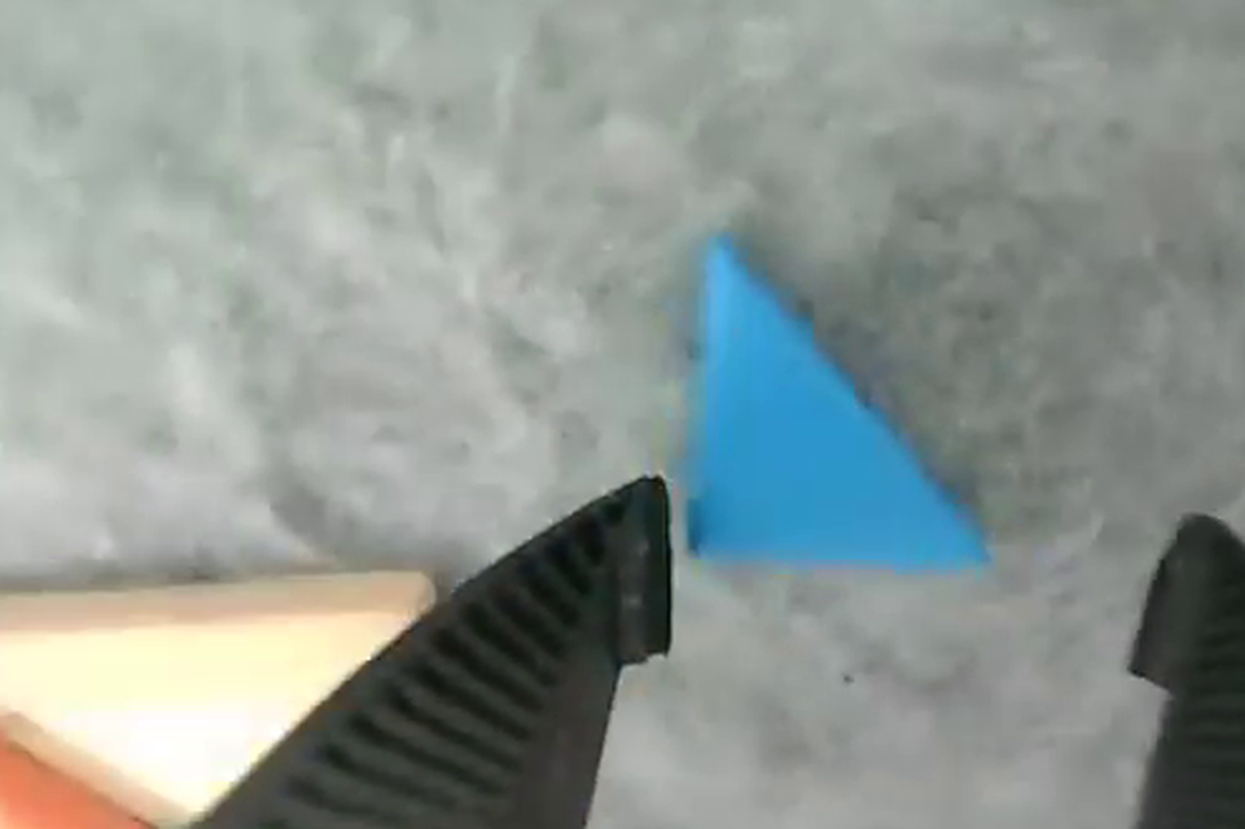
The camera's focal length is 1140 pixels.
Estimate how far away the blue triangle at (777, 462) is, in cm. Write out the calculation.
True size ~ 2.6 cm
Opposite edges: (689, 537), (856, 395)
Size in the image = sqrt((856 - 689)**2 + (537 - 395)**2) = 219 px
Depth = focal length * true size / size in the image = 1140 * 2.6 / 219 = 13.5 cm
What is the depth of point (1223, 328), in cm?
13.5
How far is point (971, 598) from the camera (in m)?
0.148
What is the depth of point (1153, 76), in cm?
12.5
